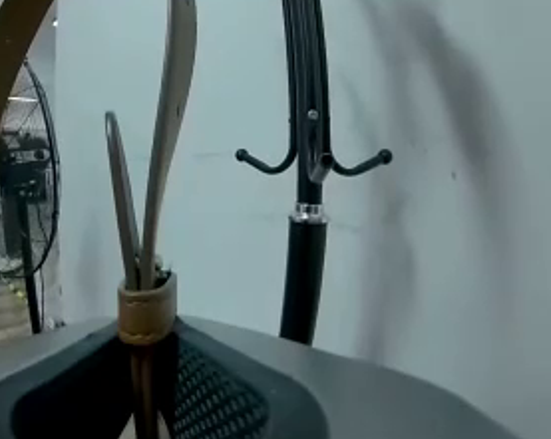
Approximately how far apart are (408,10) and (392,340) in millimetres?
645

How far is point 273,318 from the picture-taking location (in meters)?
0.772

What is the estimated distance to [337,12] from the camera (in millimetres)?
590

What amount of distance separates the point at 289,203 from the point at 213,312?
1.266ft

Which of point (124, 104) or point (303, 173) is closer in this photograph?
point (303, 173)

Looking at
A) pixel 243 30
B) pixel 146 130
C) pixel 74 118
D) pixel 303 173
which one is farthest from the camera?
pixel 74 118

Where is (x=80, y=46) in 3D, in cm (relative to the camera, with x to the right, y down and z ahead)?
(-80.6, -77.0, 98.1)

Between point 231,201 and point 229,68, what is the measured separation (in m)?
0.345

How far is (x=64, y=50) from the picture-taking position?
3.419 ft

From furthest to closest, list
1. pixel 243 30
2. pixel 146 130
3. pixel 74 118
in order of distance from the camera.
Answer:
pixel 74 118 > pixel 146 130 > pixel 243 30

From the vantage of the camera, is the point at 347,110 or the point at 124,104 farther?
the point at 124,104

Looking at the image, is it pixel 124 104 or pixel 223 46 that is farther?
pixel 124 104

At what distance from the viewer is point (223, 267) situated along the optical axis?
0.814 meters

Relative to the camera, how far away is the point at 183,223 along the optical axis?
2.807ft

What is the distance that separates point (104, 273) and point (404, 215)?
41.92 inches

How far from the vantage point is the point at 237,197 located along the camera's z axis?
0.766 metres

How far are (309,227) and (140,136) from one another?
735 mm

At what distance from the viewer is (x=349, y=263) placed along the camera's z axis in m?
0.680

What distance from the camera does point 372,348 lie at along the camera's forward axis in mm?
680

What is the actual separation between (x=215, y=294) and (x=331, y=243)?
0.353 metres

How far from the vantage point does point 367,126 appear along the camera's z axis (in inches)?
24.42

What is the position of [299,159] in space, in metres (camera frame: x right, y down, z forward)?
(0.032, -0.075, 0.396)

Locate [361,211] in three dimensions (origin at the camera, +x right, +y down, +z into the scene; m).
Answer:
(0.173, -0.014, 0.653)
